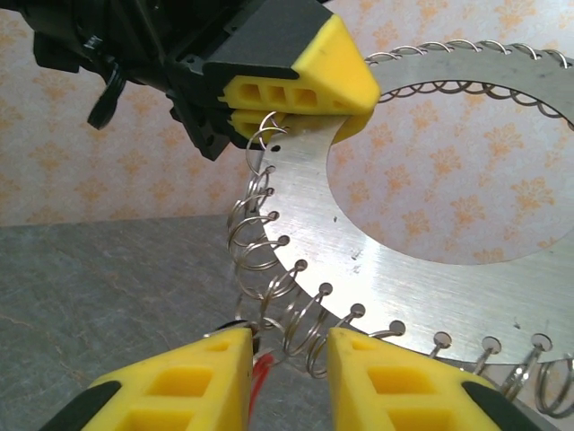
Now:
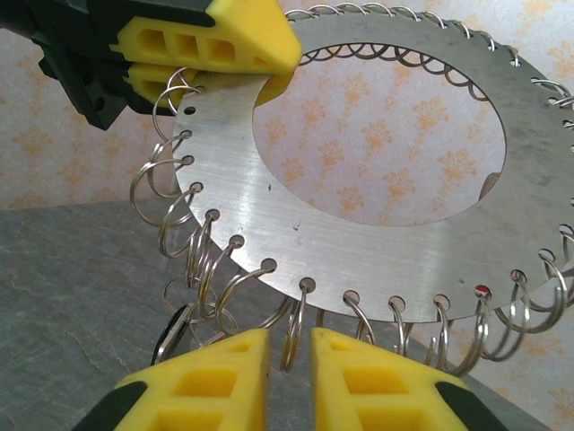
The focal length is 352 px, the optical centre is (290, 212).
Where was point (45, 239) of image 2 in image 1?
[138, 247]
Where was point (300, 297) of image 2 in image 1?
moved
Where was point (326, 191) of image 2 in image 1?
[391, 215]
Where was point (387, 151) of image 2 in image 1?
[455, 177]
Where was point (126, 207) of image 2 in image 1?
[203, 222]
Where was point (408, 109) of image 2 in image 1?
[479, 136]
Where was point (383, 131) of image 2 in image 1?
[452, 157]
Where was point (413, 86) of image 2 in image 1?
[484, 113]
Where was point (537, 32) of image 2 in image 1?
out of view
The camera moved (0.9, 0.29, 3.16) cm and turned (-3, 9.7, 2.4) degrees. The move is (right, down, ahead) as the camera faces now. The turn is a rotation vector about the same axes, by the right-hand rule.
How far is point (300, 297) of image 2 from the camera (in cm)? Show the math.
Match in image 1: it moved, so can't triangulate
Estimated depth ~ 9.1 cm
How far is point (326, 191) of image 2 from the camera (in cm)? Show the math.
Match in image 1: (391, 215)
Lens distortion: small
Without the rotation = (391, 215) rotated by (3, -9.7, -2.4) degrees = (329, 194)
Parallax in x = 329 - 326 = 3 px, too small to triangulate
Estimated depth ~ 68.7 cm
